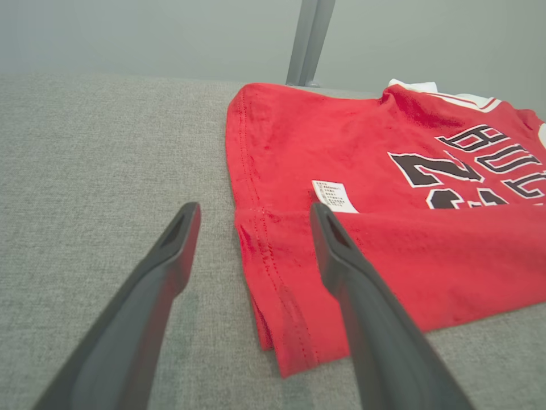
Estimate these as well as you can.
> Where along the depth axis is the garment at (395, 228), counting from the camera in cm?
It's roughly 17.5 centimeters from the lens.
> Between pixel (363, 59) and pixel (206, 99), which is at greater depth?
Pixel (363, 59) is farther.
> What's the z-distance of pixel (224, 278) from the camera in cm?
The depth is 14.4 centimeters.
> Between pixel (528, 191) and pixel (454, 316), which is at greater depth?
The more distant is pixel (528, 191).
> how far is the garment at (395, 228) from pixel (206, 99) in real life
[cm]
Roughly 20.2 centimeters.
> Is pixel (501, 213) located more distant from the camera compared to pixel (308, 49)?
No
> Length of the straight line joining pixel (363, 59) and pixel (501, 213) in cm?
Around 54.0 centimeters.
